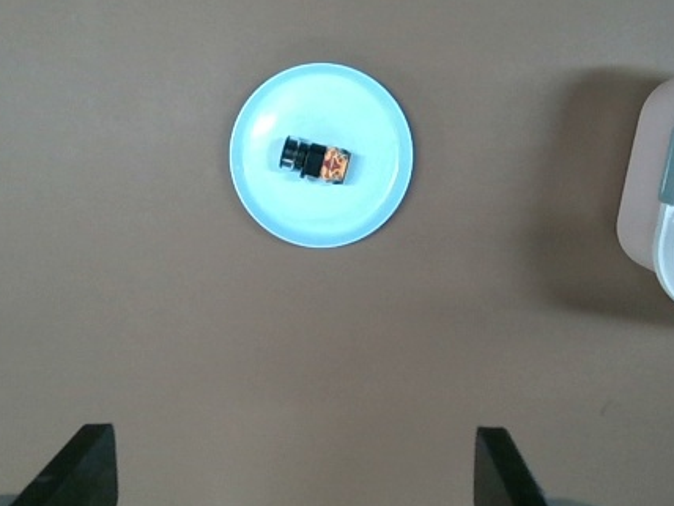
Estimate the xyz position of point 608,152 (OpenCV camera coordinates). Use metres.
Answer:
(0.283, -0.105, 0.630)

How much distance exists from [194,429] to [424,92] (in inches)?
17.36

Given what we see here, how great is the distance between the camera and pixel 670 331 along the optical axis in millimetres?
661

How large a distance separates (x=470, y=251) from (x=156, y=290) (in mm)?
337

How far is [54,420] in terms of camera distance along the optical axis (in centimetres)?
68.0

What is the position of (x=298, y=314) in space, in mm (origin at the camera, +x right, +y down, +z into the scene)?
(-41, 66, 660)

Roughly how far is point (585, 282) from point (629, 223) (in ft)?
0.273

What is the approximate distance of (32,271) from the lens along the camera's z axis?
2.144ft

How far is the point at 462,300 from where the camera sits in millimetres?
656

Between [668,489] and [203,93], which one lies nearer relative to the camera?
[203,93]

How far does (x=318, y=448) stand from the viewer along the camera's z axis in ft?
2.242

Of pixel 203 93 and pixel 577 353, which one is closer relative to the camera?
pixel 203 93

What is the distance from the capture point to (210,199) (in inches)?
25.22

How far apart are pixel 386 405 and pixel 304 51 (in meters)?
0.388

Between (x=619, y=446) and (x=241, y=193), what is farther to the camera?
(x=619, y=446)

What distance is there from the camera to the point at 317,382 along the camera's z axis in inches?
26.43

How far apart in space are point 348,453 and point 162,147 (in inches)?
15.27

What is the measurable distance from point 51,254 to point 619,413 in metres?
0.642

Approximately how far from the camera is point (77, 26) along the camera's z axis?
2.009 ft

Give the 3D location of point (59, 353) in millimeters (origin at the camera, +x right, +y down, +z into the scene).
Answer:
(-304, 110, 668)

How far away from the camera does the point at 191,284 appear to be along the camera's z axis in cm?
65.5
